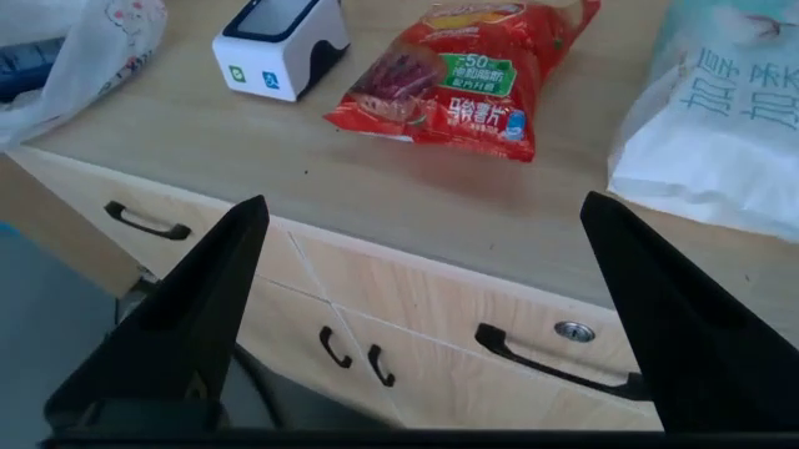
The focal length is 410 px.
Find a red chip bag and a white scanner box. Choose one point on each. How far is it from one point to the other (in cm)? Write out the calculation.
Red chip bag: pixel (465, 76), depth ≈ 28.1 cm
White scanner box: pixel (277, 46), depth ≈ 36.2 cm
Offset in the image plane ≈ 16.5 cm
Depth offset = 36.2 − 28.1 = 8.1 cm
Total distance = √(offset in the image plane² + depth offset²) = √(16.5² + 8.1²) = 18.4 cm
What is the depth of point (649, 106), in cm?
24.1
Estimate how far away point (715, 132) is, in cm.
20.7
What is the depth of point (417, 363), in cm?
44.5
